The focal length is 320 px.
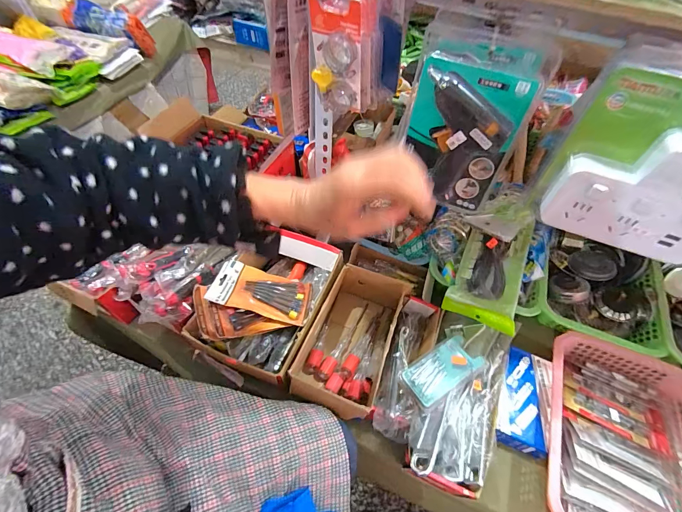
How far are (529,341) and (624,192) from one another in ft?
1.321

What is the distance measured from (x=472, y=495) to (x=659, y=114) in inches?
18.56

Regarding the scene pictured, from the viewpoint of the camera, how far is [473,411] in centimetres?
49.0

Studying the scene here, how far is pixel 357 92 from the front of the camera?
0.402 meters

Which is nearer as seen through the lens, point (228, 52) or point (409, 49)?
point (409, 49)

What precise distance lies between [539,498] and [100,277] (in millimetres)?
823

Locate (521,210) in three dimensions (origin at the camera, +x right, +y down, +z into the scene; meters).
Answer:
(0.337, -0.085, 0.604)

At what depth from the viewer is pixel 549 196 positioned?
0.333 metres

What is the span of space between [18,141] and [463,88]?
391 millimetres

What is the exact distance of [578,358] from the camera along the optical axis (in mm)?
582

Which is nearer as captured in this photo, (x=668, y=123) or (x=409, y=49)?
(x=668, y=123)

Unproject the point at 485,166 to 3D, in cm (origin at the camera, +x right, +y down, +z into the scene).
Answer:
(17.1, -10.6, 38.3)

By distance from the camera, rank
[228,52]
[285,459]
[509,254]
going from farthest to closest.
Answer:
[228,52], [509,254], [285,459]

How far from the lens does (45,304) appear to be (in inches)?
42.96

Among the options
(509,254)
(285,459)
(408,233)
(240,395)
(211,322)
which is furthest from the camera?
(408,233)

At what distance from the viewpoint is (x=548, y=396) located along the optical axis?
0.535 m

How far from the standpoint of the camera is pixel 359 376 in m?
0.553

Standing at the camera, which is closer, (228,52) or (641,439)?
(641,439)

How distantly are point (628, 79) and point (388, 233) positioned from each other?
0.435m

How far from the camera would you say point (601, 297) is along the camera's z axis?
62.3cm

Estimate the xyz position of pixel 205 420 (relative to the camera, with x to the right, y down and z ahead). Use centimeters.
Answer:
(-17.5, 21.2, 41.9)

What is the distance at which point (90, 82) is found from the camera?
108.9 centimetres

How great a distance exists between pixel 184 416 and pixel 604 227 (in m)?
0.532
